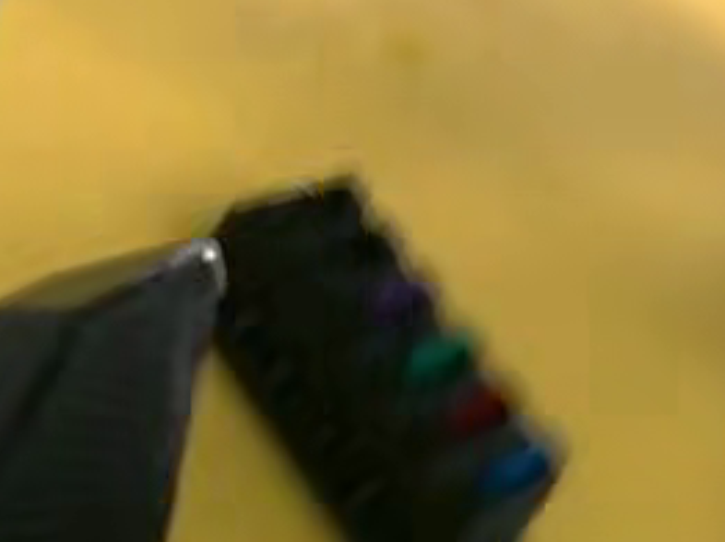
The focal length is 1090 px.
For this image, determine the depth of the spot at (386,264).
10.4 in
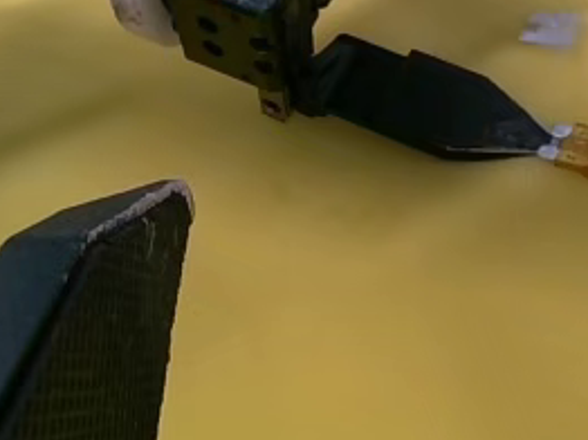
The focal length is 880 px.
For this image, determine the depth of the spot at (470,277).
8.7 in
